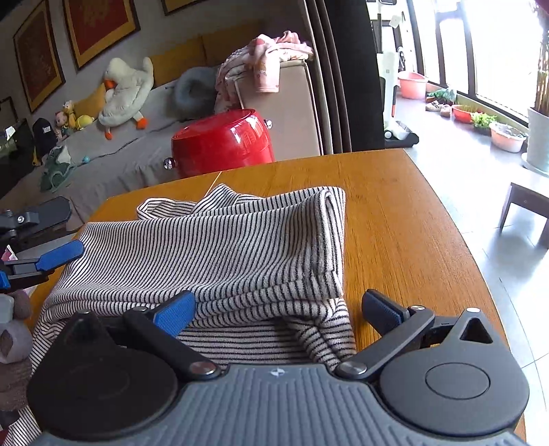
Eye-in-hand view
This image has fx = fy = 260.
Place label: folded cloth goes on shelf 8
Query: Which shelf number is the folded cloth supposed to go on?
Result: Shelf 8
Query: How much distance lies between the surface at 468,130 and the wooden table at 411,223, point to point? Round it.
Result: 224 cm.
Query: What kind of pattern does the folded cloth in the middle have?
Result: It has thin dark and light stripes.
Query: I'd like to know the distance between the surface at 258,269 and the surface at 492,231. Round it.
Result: 114 cm.
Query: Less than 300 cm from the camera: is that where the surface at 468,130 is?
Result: Yes.
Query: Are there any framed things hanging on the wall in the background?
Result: Yes, framed panels hang on the wall at the upper left.
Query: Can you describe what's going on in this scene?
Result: A striped cloth lies folded on a wooden tabletop, with black gripper parts in the foreground. Behind it are a shiny red object, a grey couch with stuffed toys on it, and a pink cloth draped over something pale. On the right, a tiled floor leads toward bright windows with pots and plants nearby.
